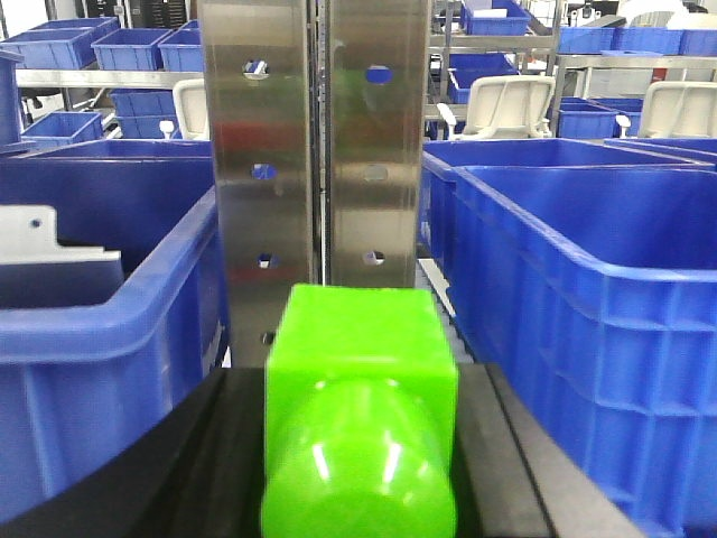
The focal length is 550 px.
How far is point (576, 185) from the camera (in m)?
0.65
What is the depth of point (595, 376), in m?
0.30
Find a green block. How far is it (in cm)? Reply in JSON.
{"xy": [359, 430], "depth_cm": 7.9}
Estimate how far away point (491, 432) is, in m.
0.08
